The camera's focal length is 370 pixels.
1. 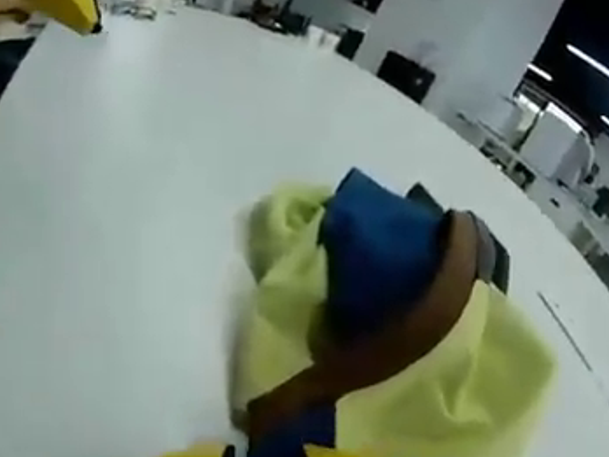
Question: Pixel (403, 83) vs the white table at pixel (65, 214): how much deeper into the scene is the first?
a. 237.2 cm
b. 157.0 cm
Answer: a

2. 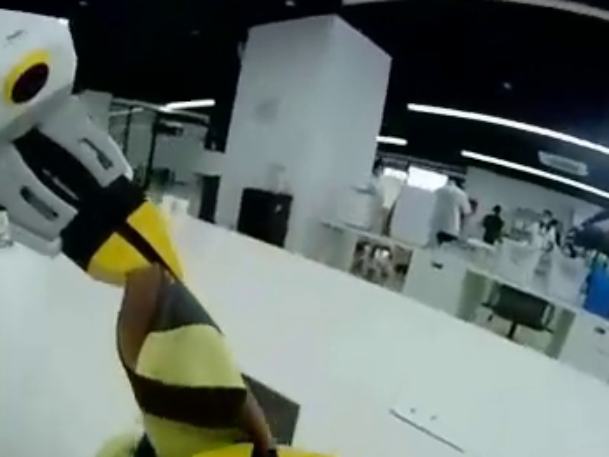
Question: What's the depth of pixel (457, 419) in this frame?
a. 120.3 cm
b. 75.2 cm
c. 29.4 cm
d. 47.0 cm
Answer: d

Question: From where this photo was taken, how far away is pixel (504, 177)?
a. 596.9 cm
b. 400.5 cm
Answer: a

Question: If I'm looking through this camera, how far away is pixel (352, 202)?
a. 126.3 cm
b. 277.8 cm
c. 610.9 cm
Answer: b

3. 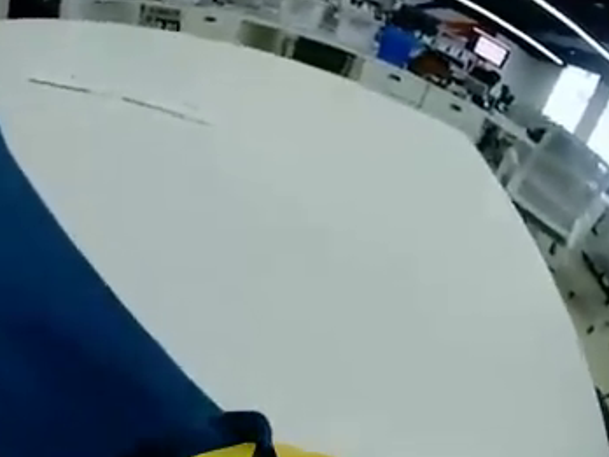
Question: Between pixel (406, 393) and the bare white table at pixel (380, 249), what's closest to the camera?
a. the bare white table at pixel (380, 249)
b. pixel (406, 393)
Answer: b

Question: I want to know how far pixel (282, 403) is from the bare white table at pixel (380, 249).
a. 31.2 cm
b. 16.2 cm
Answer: b

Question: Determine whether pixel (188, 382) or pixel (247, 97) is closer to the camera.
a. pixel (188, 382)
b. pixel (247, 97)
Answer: a

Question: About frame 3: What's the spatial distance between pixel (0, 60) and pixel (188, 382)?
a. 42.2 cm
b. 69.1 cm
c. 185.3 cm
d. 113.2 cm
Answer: b

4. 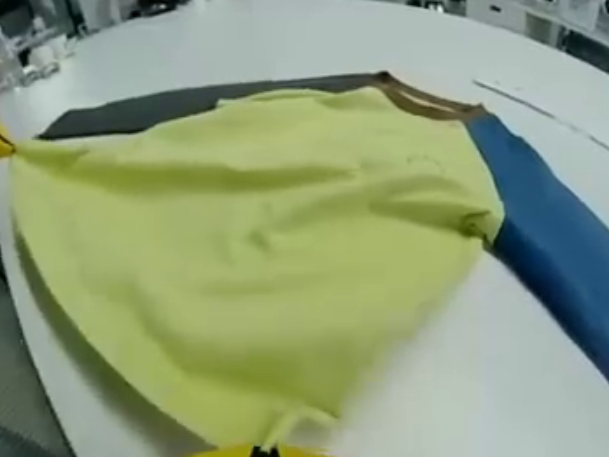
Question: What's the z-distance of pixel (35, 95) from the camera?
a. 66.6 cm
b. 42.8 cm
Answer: a

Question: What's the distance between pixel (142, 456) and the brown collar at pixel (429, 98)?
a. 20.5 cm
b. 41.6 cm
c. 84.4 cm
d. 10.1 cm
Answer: b

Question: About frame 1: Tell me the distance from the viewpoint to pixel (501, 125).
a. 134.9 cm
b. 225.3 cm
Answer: b

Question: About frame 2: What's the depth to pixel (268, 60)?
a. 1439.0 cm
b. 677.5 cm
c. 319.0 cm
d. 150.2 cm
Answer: c

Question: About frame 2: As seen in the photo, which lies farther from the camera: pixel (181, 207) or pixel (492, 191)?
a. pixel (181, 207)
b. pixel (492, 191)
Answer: b

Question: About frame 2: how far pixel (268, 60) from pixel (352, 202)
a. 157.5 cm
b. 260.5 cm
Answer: a

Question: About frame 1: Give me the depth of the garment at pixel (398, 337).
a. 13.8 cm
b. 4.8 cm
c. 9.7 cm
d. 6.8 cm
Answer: a

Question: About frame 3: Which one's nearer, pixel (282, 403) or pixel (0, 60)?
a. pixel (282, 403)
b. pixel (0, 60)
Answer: a

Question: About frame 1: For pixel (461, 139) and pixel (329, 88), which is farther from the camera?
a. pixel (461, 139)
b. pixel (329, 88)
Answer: a

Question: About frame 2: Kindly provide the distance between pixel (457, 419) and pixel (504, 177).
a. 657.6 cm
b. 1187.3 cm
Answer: a

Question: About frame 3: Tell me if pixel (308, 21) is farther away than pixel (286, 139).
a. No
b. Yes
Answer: b

